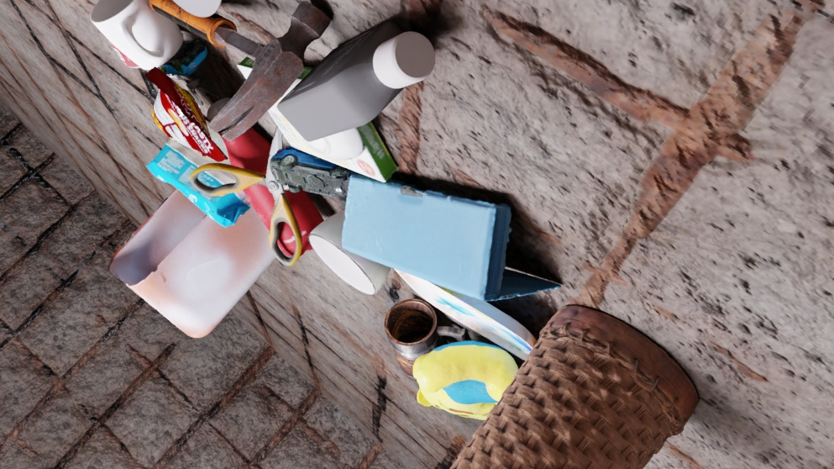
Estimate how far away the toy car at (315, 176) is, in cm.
91.4
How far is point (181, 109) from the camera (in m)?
0.969
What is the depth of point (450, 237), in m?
0.751
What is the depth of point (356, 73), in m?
0.597
